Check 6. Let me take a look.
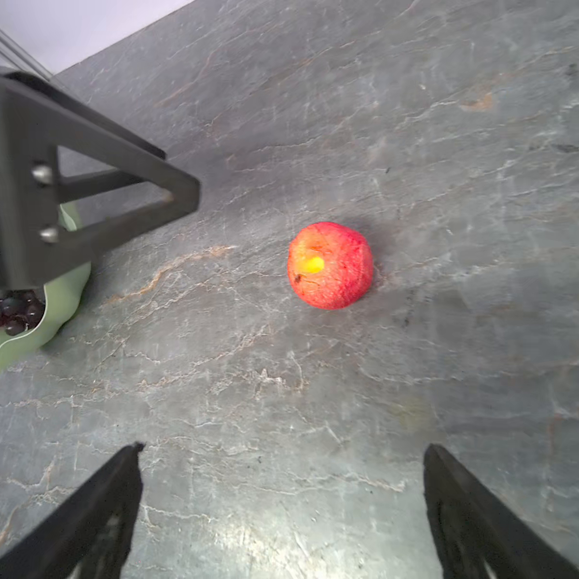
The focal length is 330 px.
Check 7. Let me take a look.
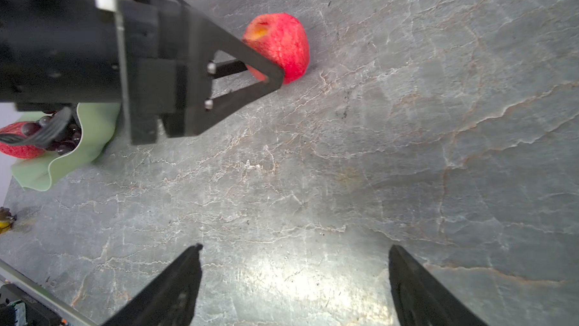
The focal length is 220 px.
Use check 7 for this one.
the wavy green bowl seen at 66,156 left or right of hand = left
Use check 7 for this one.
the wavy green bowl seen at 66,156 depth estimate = 26.3 cm
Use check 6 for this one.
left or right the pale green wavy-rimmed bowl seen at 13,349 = left
